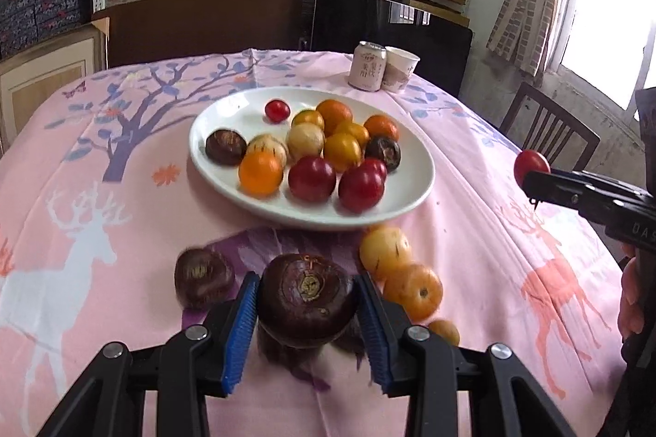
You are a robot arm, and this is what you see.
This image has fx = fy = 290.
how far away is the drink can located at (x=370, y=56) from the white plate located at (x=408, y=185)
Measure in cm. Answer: 31.6
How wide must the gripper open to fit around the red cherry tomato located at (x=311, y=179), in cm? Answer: 4.0
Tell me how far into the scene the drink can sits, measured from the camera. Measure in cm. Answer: 45.9
